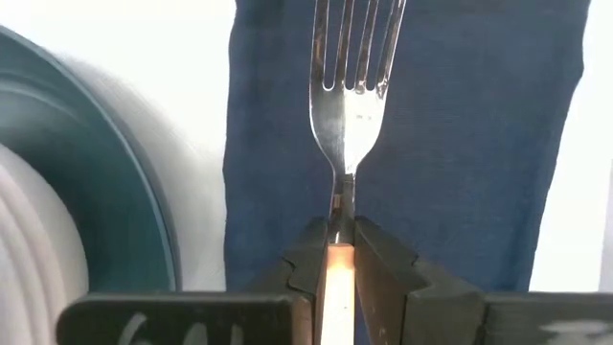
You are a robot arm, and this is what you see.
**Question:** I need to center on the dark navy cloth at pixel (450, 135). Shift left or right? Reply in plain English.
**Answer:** Relative to my fingers, the dark navy cloth at pixel (450, 135) is on my right.

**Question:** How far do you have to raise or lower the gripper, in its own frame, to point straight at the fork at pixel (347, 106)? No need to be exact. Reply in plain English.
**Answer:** The gripper's vertical error to the fork at pixel (347, 106), expressed in its own frame, is 4 centimeters up.

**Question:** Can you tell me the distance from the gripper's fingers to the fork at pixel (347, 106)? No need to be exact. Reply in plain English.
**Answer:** The fork at pixel (347, 106) is located 4 centimeters from the end effector's fingertips.

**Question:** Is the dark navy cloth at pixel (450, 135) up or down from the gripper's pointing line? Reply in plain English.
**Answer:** In the end effector's frame, the vertical direction toward the dark navy cloth at pixel (450, 135) is up.

